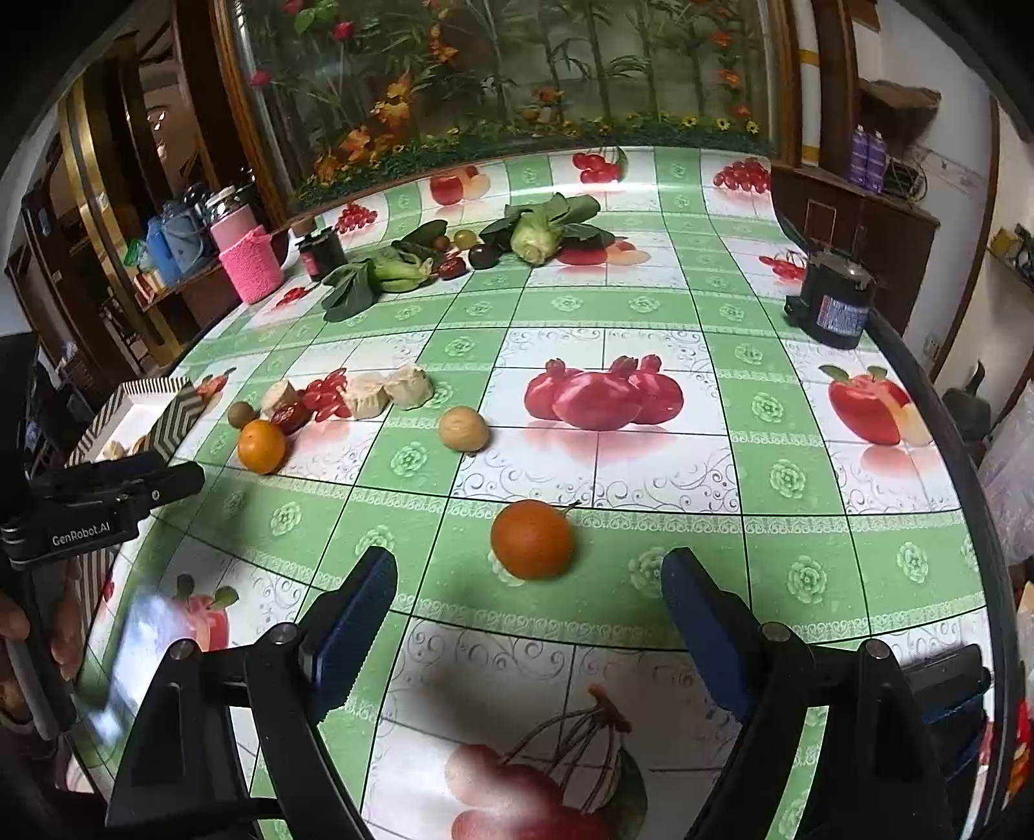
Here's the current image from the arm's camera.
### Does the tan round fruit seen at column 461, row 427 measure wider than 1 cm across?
Yep

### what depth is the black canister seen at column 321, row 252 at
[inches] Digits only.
16.4

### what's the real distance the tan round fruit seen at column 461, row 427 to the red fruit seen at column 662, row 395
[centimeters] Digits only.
11.0

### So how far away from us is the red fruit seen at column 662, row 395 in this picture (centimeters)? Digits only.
21.0

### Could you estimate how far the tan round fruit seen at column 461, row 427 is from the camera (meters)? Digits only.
0.190

